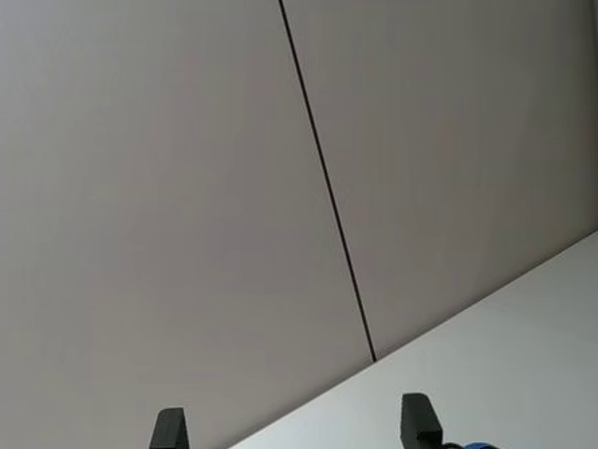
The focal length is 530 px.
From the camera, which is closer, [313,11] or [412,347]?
[313,11]

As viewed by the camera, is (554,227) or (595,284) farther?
(554,227)

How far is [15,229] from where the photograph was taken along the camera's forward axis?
0.418 meters

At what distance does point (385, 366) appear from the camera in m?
0.606

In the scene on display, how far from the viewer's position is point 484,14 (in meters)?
0.634

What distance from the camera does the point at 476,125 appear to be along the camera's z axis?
2.147ft

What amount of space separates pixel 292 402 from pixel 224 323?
12.8 cm

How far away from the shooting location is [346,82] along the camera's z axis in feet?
1.835

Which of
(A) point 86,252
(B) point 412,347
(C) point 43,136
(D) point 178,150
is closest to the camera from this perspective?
(C) point 43,136

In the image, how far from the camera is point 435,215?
64.1 cm

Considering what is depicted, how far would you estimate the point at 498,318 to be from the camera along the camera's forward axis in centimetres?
64.2

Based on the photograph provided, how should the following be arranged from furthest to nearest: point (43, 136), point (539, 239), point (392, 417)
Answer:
point (539, 239), point (392, 417), point (43, 136)

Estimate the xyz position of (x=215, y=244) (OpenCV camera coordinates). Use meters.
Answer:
(-0.081, 0.020, 0.508)

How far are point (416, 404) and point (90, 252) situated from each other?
351 mm

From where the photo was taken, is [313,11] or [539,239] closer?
[313,11]

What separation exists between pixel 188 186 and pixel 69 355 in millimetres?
184

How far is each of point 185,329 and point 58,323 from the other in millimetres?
117

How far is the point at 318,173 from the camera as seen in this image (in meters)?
0.555

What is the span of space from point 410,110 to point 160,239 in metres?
0.315

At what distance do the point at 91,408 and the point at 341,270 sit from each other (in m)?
0.288

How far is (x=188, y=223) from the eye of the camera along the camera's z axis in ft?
1.614

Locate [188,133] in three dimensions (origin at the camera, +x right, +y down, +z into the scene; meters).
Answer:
(-0.102, -0.083, 0.482)

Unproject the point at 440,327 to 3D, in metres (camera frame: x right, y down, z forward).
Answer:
(0.171, 0.126, 0.648)
